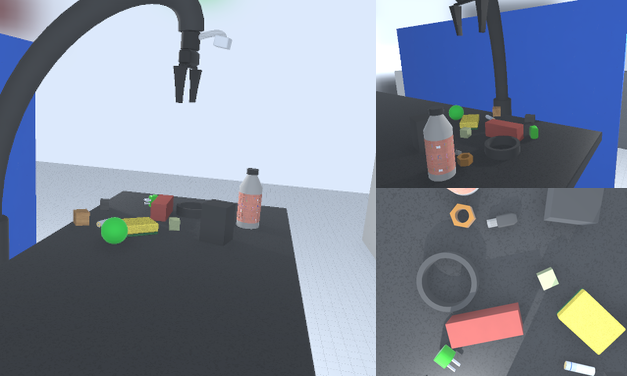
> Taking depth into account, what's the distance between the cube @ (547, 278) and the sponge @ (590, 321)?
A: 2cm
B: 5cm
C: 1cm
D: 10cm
D
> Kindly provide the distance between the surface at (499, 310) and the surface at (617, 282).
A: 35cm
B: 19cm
B
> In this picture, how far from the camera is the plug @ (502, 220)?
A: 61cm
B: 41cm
B
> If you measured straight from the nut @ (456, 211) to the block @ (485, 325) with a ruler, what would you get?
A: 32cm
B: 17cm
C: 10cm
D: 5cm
B
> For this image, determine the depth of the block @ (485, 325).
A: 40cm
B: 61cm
A
